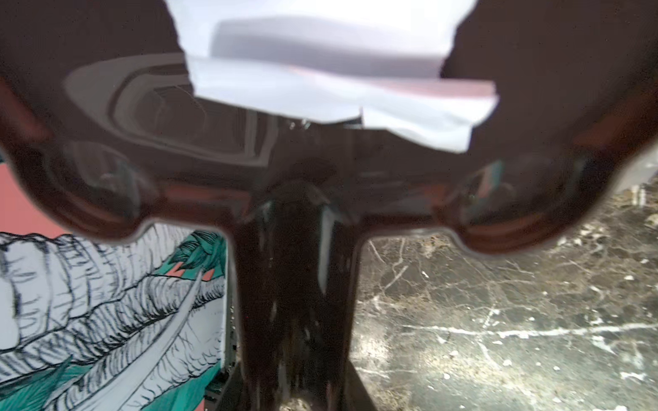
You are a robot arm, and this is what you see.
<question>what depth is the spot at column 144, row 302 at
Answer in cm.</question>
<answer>36 cm</answer>
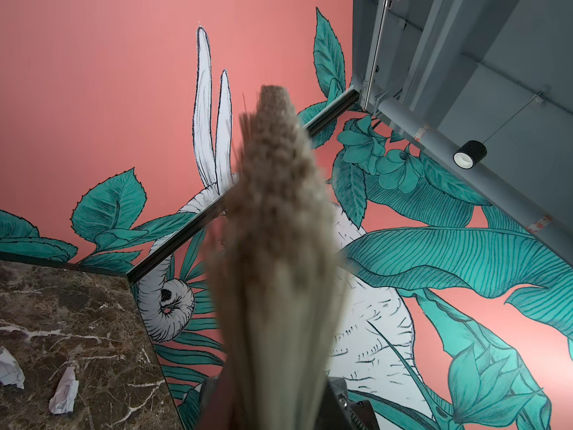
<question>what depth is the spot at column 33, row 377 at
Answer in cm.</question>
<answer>37 cm</answer>
